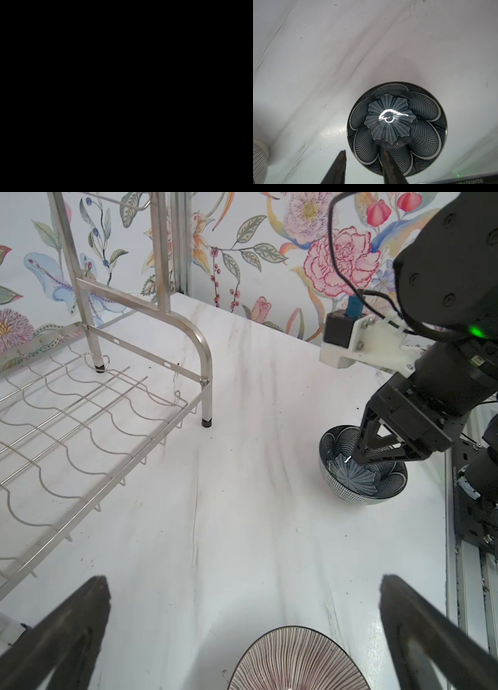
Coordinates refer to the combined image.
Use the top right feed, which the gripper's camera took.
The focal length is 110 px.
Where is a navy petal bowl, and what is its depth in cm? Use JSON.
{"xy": [397, 123], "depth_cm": 18.0}
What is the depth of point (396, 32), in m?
0.16
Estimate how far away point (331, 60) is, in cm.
17.5
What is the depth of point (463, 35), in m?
0.16
